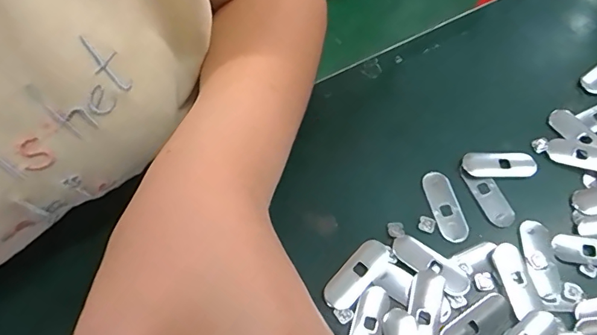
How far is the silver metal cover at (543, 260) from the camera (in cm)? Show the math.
Endpoints: (530, 220), (551, 301)
Physical span ≈ 5.3 cm
Span in the image = √((551 - 530)² + (301 - 220)²) = 84 px
Focal length ≈ 440 px
Depth = focal length · physical span / span in the image = 440 · 5.3 / 84 = 27.8 cm
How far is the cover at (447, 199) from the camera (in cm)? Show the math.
Endpoints: (430, 171), (459, 242)
Physical span ≈ 5.1 cm
Span in the image = √((459 - 430)² + (242 - 171)²) = 77 px
Depth = focal length · physical span / span in the image = 440 · 5.1 / 77 = 29.1 cm
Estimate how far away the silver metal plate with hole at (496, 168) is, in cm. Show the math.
Endpoints: (461, 165), (536, 165)
Physical span ≈ 5.3 cm
Span in the image = 536 - 461 = 75 px
Depth = focal length · physical span / span in the image = 440 · 5.3 / 75 = 31.1 cm
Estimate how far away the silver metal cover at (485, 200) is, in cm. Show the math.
Endpoints: (461, 167), (499, 227)
Physical span ≈ 4.9 cm
Span in the image = √((499 - 461)² + (227 - 167)²) = 71 px
Depth = focal length · physical span / span in the image = 440 · 4.9 / 71 = 30.4 cm
